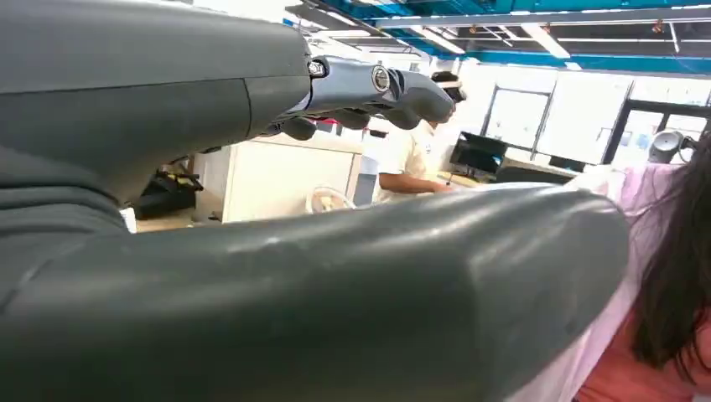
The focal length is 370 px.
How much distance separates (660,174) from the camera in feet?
1.573

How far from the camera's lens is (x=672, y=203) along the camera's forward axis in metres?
0.470

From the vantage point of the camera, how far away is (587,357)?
503 mm
